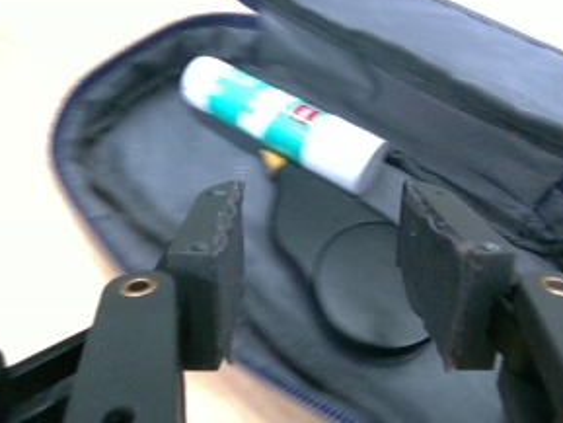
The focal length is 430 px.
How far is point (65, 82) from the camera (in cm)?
25.2
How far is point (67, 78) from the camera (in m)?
0.25
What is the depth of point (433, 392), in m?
0.13
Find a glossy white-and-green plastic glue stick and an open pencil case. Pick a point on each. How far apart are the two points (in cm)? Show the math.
Glossy white-and-green plastic glue stick: pixel (285, 121), depth ≈ 17.8 cm
Open pencil case: pixel (480, 73), depth ≈ 16.3 cm
Offset in the image plane ≈ 7.7 cm
Depth offset = 17.8 - 16.3 = 1.5 cm
Straight-line distance = sqrt(offset in the image plane^2 + depth offset^2) = sqrt(7.7^2 + 1.5^2) = 7.8 cm
